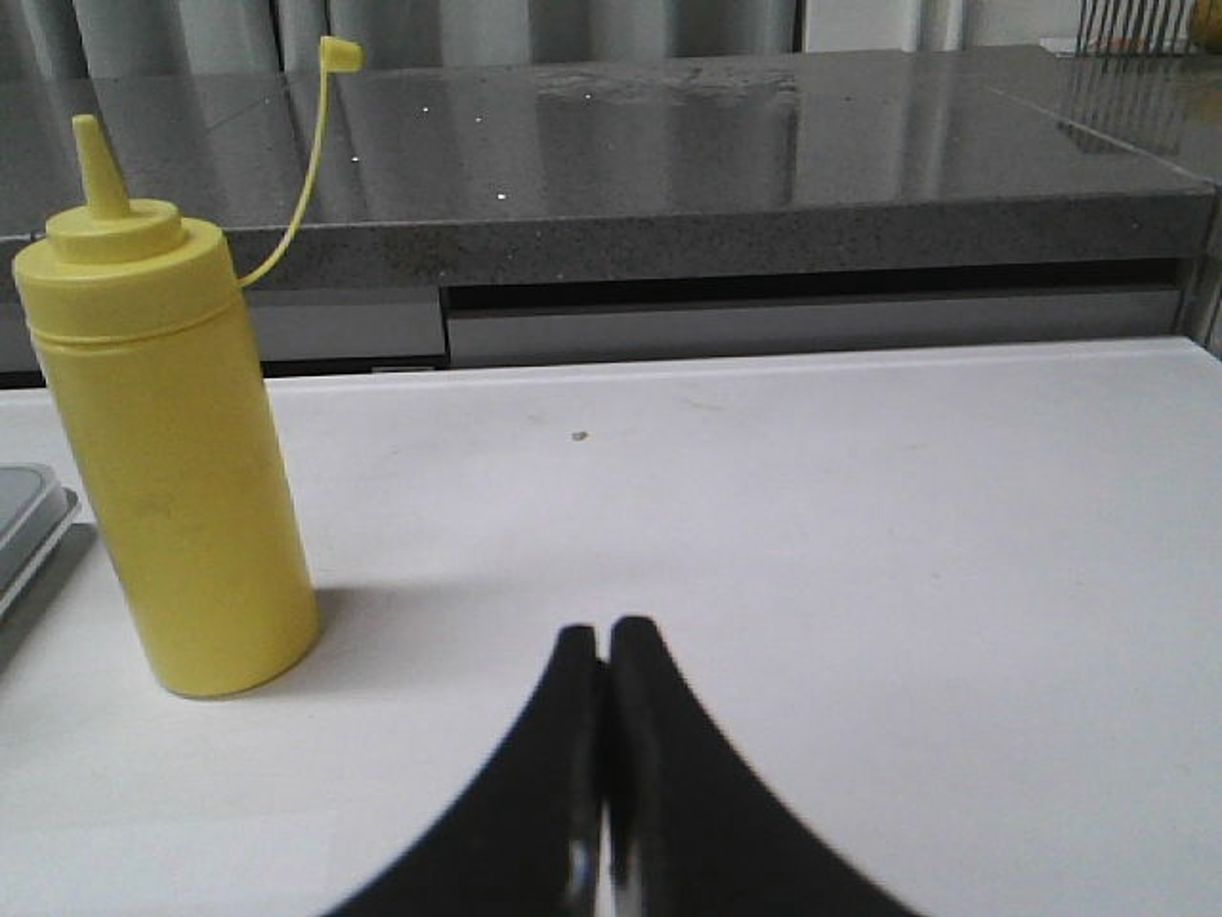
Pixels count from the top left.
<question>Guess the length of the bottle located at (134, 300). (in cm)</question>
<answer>20.1 centimetres</answer>
